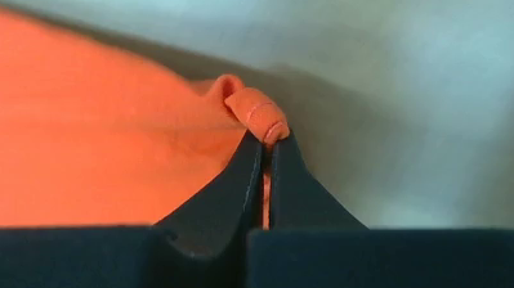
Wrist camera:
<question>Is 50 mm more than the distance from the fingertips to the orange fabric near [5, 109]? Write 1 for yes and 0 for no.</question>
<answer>0</answer>
